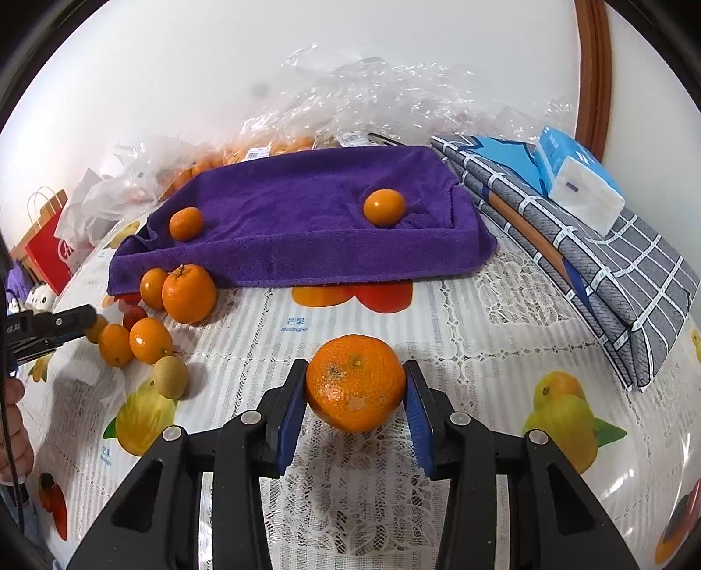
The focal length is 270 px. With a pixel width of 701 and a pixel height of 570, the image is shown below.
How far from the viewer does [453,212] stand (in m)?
0.196

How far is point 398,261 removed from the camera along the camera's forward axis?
0.561 feet

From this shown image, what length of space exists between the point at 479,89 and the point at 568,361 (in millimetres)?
472

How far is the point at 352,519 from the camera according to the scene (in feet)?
0.282

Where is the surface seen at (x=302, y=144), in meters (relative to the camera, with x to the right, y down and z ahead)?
(-0.083, -0.238, 0.364)

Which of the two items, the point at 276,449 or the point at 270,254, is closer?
the point at 276,449

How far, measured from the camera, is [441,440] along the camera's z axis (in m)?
0.068

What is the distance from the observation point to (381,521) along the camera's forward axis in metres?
0.084

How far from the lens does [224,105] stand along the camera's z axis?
381 millimetres

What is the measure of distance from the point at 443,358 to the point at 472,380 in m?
0.021

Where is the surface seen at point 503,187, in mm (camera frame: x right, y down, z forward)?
(127, -96, 194)

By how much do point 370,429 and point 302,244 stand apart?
11.9 cm

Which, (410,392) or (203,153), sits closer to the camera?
(410,392)

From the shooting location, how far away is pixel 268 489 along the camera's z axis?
97 millimetres

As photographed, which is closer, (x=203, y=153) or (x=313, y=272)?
(x=313, y=272)

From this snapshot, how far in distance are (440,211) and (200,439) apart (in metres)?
0.218

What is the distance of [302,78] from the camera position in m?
0.351
